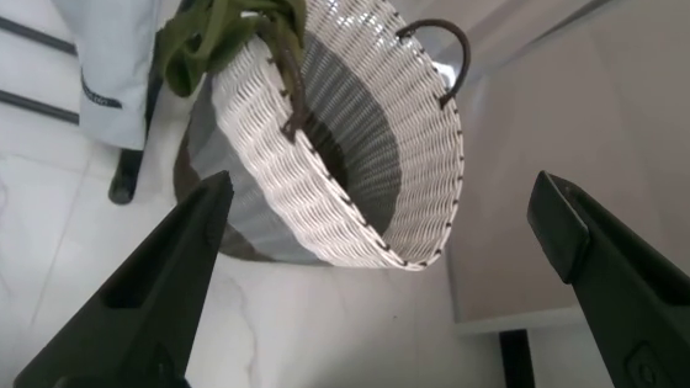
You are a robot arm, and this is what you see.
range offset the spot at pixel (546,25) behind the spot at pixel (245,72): 800 mm
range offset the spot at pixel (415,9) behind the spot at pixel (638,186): 428 mm
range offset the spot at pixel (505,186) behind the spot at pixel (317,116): 273 mm
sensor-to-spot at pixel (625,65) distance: 995 mm
